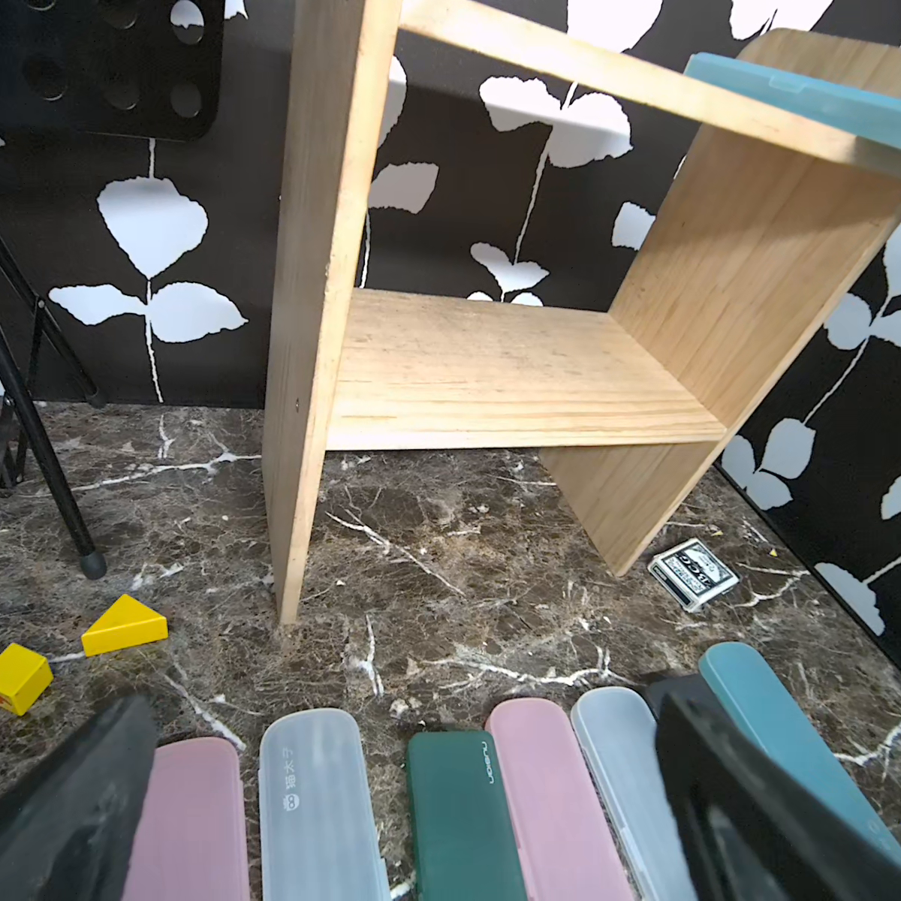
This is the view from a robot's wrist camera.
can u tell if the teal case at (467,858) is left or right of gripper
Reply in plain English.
Relative to the end effector, the teal case at (467,858) falls on the right.
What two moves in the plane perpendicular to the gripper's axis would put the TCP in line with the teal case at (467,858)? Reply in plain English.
To line the gripper up with the teal case at (467,858) in its own frame, it should move 3.7 cm to the right and 30.2 cm down.
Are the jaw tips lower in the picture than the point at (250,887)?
No.
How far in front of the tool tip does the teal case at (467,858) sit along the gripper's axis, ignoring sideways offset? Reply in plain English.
The approach depth from the fingertips to the teal case at (467,858) is about 12.1 cm.
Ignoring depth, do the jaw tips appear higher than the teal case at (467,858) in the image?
Yes.
